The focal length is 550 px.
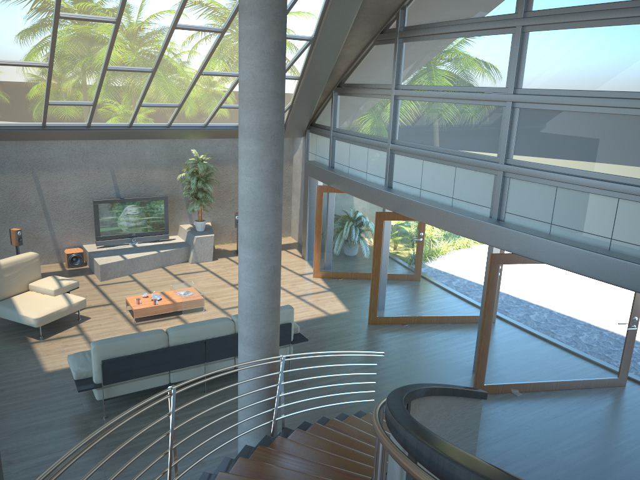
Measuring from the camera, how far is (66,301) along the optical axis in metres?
8.89

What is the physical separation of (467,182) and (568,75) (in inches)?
78.4

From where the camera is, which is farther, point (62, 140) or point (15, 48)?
point (62, 140)

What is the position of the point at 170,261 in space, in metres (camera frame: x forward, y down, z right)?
(12.10, 0.47, -3.27)

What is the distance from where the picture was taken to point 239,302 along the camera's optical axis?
4959mm

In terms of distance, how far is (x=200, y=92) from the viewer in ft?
33.2

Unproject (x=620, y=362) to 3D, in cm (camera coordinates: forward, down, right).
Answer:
(769, 170, 417)

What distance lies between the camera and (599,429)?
22.2ft

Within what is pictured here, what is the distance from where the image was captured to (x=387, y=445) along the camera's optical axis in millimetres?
2145

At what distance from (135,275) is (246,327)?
719 cm

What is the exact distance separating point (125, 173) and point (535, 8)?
8956 millimetres

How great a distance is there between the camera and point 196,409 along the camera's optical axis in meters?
6.82

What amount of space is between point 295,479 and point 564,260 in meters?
4.06

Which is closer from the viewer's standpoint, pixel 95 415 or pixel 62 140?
pixel 95 415

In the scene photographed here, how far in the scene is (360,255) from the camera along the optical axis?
1164 centimetres

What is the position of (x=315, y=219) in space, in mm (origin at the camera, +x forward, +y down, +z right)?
(11390, -417, -83)

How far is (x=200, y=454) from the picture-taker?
6.01 meters

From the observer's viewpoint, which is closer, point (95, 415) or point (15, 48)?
point (95, 415)

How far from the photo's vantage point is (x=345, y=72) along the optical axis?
34.9 ft

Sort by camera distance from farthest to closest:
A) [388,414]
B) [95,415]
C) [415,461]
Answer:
1. [95,415]
2. [388,414]
3. [415,461]

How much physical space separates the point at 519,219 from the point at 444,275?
2518 mm

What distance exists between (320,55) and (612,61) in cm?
497

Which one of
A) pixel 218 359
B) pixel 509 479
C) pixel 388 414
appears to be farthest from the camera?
pixel 218 359
